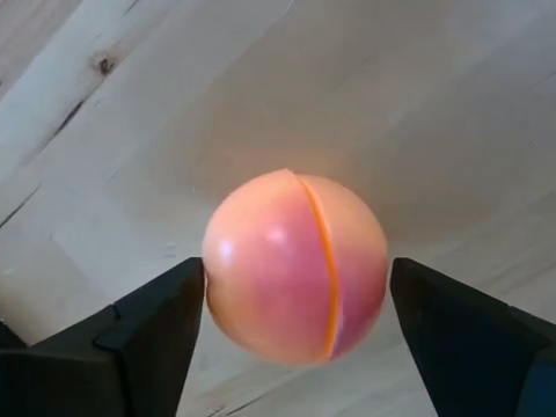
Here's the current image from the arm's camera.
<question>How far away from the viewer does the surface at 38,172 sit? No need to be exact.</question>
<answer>5 in</answer>
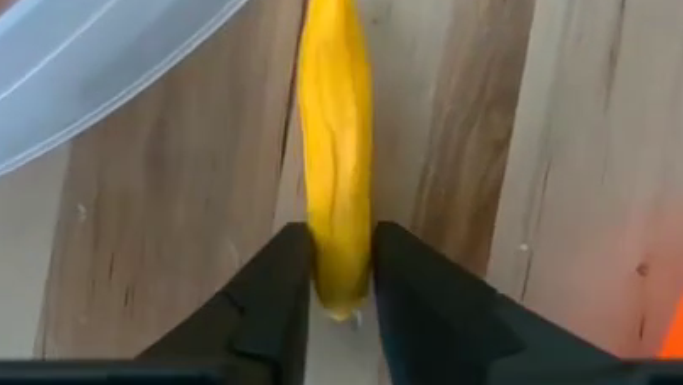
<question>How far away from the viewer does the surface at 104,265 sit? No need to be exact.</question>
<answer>4 in</answer>
